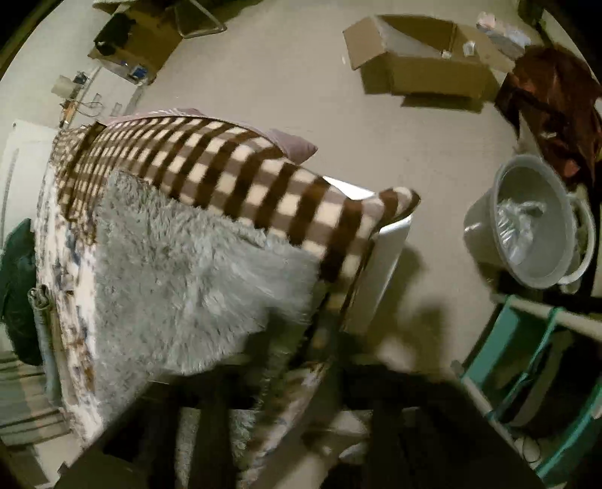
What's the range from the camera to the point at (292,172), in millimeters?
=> 201 millimeters, roughly.
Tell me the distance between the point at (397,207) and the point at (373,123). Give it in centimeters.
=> I'd say 67.1 centimeters.
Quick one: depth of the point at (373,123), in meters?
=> Roughly 0.693 meters.
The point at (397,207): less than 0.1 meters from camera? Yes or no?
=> No.
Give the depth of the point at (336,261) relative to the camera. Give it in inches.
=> The camera is 7.2 inches from the point at (336,261).
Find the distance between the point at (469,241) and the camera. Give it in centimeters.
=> The depth is 55.9 centimeters.
